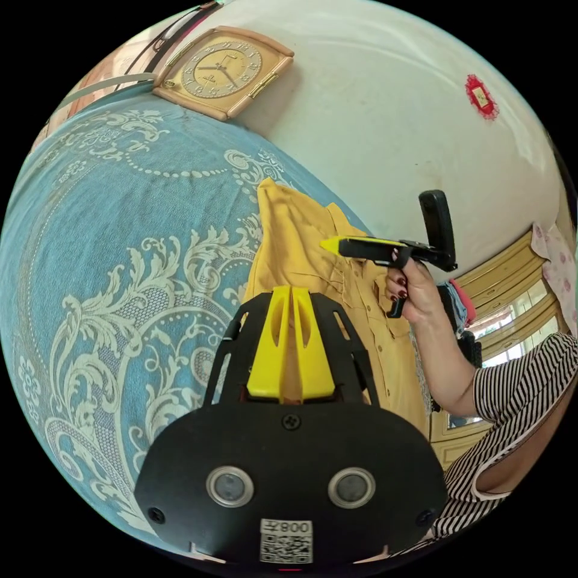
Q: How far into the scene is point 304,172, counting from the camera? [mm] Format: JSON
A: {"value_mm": 725}
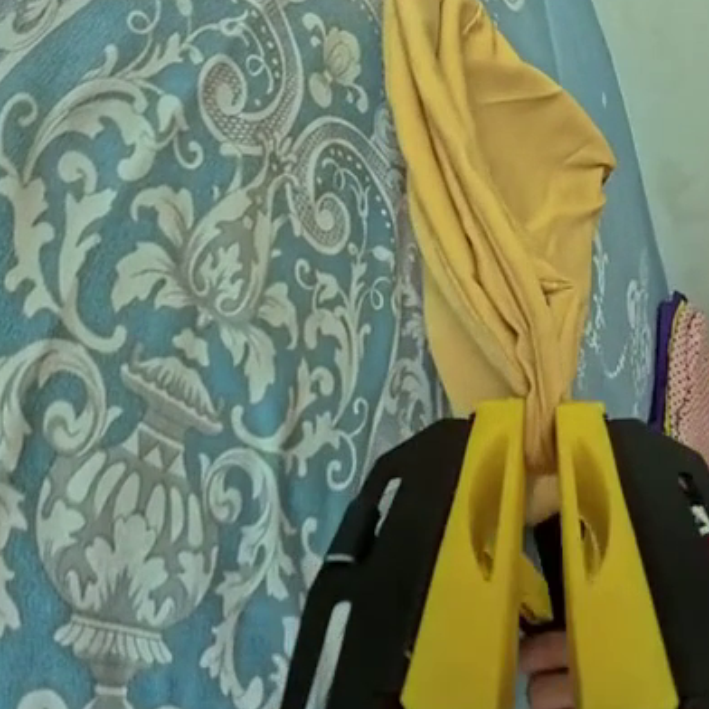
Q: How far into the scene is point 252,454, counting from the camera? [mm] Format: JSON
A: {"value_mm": 291}
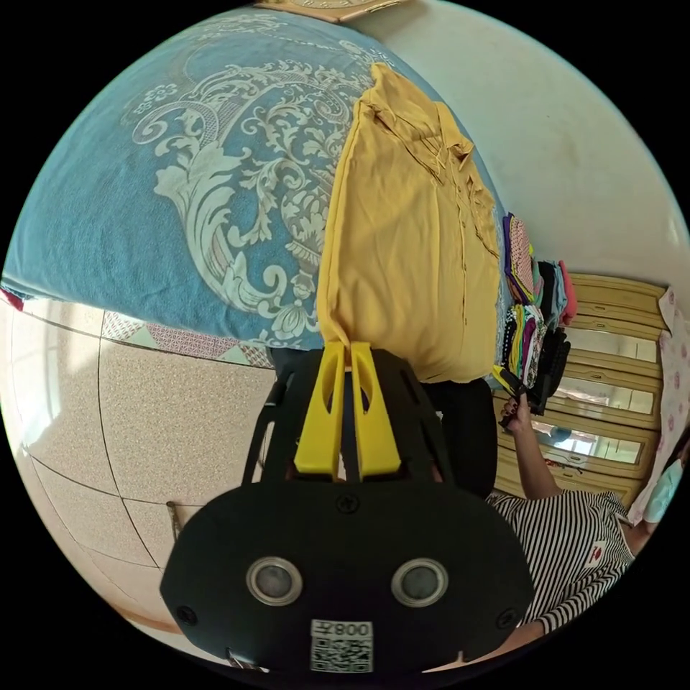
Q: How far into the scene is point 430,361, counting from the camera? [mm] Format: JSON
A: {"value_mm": 423}
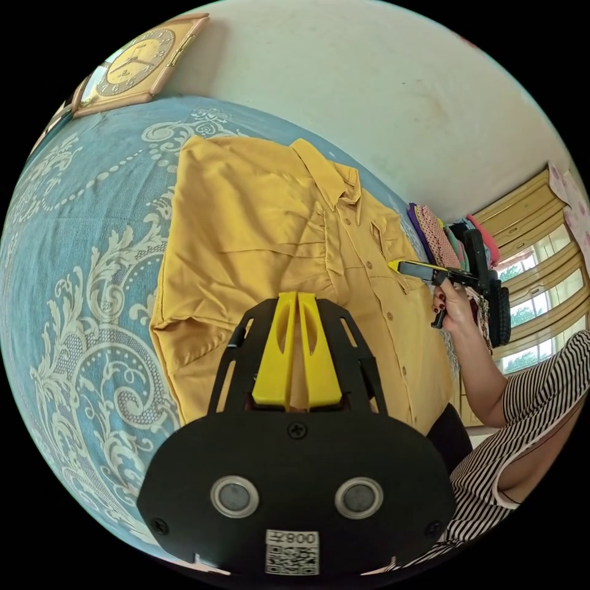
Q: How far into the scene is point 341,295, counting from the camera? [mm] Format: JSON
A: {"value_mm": 326}
